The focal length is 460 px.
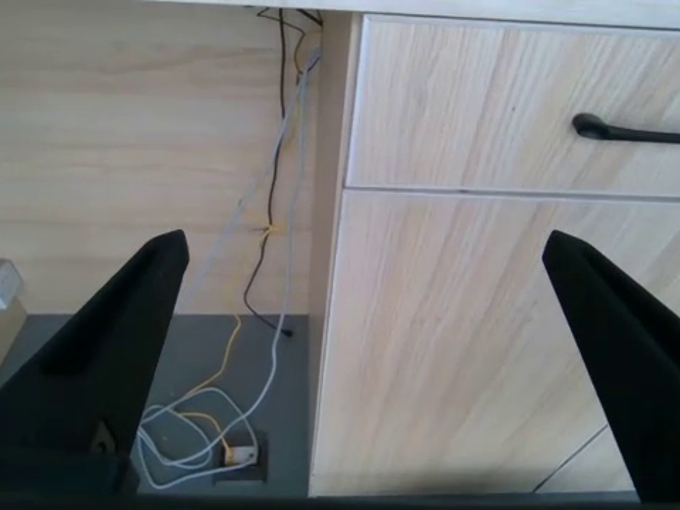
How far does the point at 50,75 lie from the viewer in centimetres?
79.6

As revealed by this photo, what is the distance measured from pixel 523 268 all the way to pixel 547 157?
0.12 metres

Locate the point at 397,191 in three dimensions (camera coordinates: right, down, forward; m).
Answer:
(0.045, -0.047, 0.377)

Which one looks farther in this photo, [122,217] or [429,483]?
[122,217]

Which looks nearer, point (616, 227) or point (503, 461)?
point (616, 227)

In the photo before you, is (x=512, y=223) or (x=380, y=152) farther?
(x=512, y=223)

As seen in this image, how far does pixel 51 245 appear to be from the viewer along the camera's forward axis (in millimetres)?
1056

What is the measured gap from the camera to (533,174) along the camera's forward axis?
1.210 ft

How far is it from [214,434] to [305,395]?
0.21 meters

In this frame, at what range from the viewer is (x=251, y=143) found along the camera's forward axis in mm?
884

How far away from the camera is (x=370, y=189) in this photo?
37.4cm

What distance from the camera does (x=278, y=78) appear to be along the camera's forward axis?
79.8cm

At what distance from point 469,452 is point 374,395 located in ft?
0.77

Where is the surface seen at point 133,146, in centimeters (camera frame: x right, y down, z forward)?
(-37.5, -19.6, 88.7)

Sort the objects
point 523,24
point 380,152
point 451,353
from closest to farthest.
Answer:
point 523,24, point 380,152, point 451,353

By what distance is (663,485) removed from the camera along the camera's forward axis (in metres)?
0.09

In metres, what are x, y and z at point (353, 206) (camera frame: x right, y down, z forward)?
(0.011, -0.037, 0.384)

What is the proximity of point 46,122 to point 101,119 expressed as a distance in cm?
9.9

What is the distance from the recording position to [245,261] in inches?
43.09

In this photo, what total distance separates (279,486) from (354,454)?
33.2 centimetres

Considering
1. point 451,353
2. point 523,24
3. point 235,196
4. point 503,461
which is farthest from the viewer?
point 235,196

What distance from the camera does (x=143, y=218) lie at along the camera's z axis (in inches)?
39.65

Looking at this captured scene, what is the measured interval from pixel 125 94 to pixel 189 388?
640 millimetres
